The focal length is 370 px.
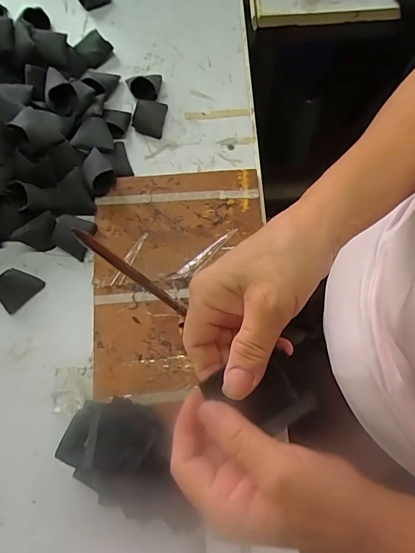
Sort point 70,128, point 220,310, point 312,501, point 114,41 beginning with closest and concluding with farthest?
point 312,501 < point 220,310 < point 70,128 < point 114,41

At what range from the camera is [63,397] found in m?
0.378

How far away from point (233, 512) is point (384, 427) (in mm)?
192

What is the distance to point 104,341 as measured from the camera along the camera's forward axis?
378 millimetres

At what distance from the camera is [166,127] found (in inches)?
17.48

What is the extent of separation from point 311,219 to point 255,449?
0.408 feet

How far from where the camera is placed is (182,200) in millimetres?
408

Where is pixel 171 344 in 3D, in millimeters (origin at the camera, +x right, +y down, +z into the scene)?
(-33, 66, 370)

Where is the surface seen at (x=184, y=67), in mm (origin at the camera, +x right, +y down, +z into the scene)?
(-26, -252, 460)

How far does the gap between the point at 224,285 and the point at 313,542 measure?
134mm

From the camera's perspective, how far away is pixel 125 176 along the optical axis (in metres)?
0.424

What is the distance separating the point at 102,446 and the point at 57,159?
11.15 inches

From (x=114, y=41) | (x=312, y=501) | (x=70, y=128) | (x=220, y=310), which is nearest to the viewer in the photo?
(x=312, y=501)

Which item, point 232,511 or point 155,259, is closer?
point 232,511

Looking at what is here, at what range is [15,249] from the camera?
42.1 centimetres

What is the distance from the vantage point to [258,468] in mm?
183

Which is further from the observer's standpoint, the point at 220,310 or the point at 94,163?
the point at 94,163

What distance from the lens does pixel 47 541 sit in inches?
13.69

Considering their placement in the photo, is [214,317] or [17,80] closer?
[214,317]

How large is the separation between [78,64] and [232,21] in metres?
0.194

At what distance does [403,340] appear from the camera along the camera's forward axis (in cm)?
25.4

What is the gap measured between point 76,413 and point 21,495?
0.296ft

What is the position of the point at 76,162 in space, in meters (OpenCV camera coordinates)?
(-0.136, -0.121, 0.413)
